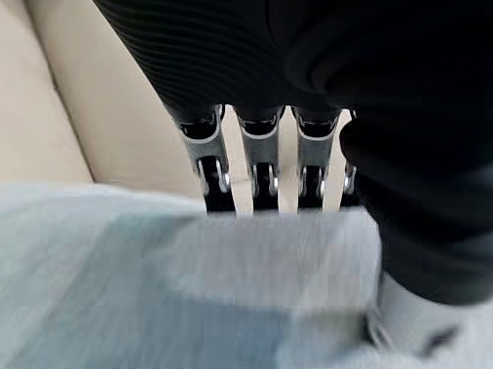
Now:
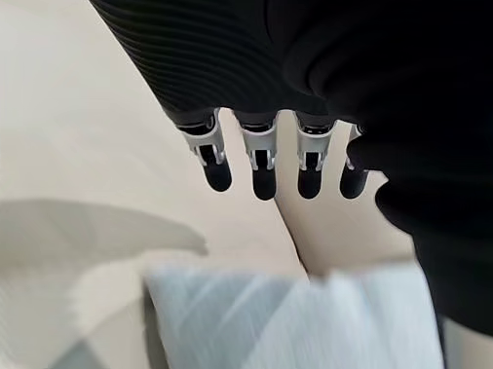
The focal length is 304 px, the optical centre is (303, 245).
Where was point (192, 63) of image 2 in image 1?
on the gripper
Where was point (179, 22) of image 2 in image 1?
on the gripper
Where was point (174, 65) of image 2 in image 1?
on the gripper
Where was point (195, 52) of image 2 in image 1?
on the gripper
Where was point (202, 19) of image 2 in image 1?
on the gripper
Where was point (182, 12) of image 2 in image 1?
on the gripper
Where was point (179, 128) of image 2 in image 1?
on the gripper
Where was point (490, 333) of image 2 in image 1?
on the gripper
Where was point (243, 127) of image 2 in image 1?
on the gripper
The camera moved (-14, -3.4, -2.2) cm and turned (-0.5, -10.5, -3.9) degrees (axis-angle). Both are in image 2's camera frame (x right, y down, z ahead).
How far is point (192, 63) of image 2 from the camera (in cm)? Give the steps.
In image 1: it moves with the camera, so can't triangulate
Estimated depth ≈ 7.8 cm
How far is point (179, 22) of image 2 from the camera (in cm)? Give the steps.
In image 1: it moves with the camera, so can't triangulate
Estimated depth ≈ 6.6 cm
